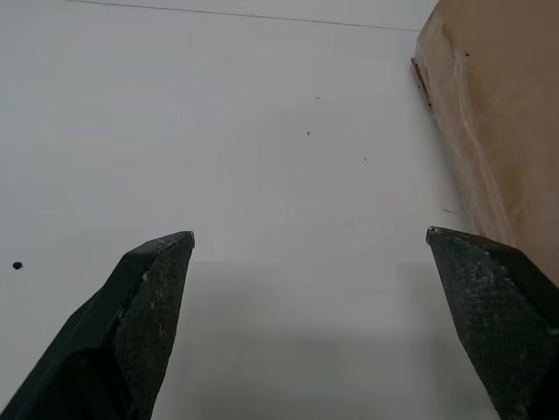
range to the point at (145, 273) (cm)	6.9
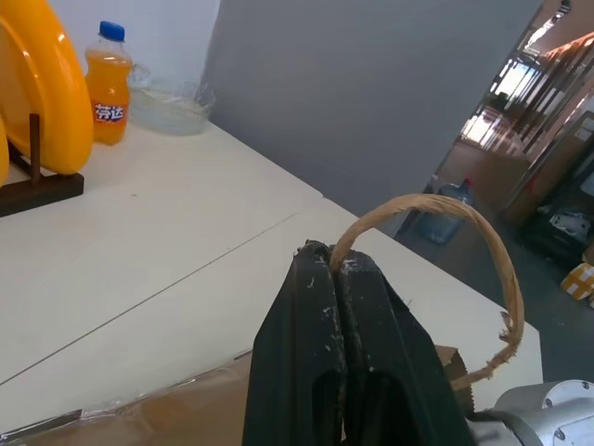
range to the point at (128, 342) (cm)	28.5
